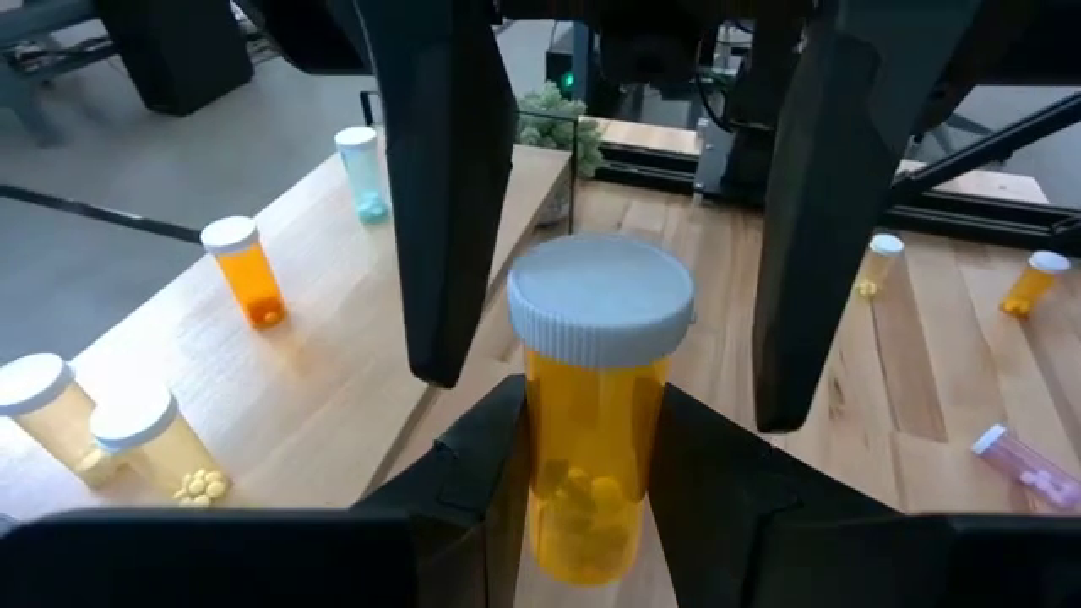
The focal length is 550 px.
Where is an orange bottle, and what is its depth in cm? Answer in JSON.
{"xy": [249, 269], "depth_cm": 28.8}
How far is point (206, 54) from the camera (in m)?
2.803
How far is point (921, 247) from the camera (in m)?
0.597
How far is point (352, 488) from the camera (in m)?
0.241
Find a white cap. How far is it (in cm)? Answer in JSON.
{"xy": [600, 304], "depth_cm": 8.0}
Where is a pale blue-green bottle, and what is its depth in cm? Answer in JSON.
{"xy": [360, 173], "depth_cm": 36.9}
